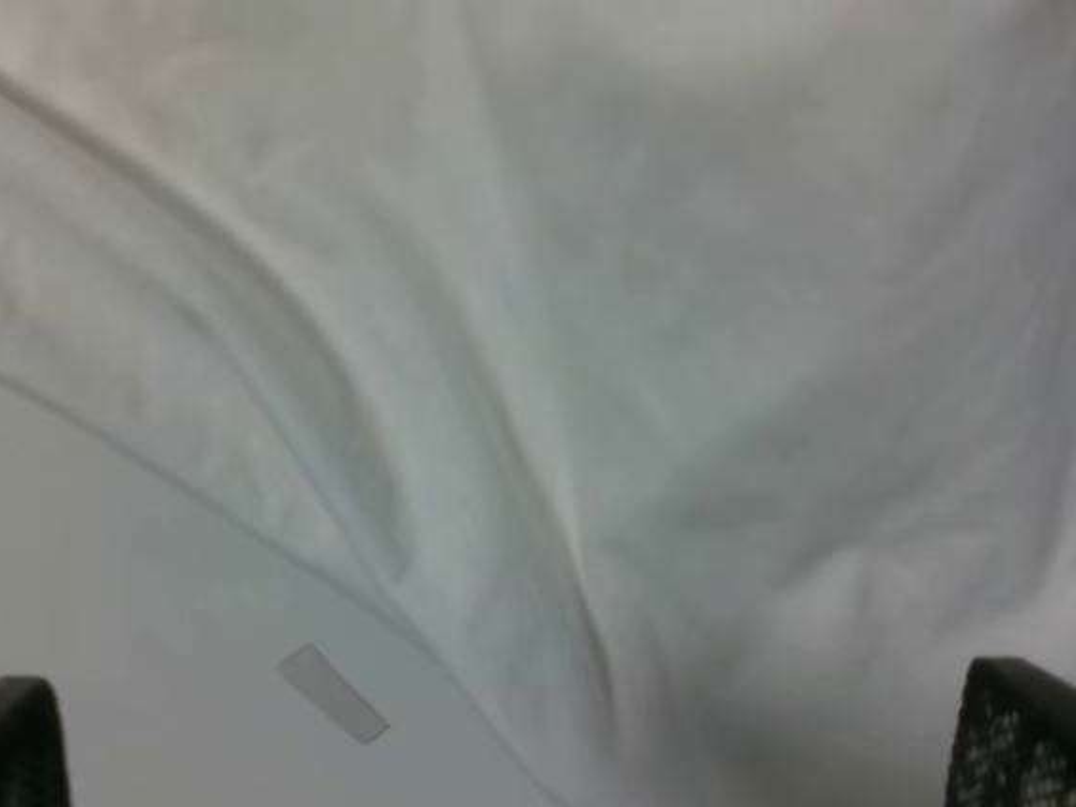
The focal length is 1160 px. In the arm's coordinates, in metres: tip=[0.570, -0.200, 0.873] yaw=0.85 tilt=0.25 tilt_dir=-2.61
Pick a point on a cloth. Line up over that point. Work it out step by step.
Cloth: at (581, 379)
Spot straight below the gripper: (608, 413)
Error right in the image ~ -0.006 m
Error up in the image ~ 0.007 m
Image right, in the arm's axes = (cos(yaw), sin(yaw)) = (cos(0.85), sin(0.85)) = (0.660, 0.751)
Image up, in the arm's axes = (-sin(yaw), cos(yaw)) = (-0.751, 0.660)
Move = error right * image right + error up * image up = -0.006 * (0.660, 0.751) + 0.007 * (-0.751, 0.660) = (-0.009, 0.000) m
Target = tip + move = (0.570, -0.200) + (-0.009, 0.000) = (0.561, -0.200) m
Distance to move = sqrt((-0.009)**2 + 0.000**2) = 0.009 m
Lined up before the move (within 0.02 m)? 0.009 < 0.02, so yes
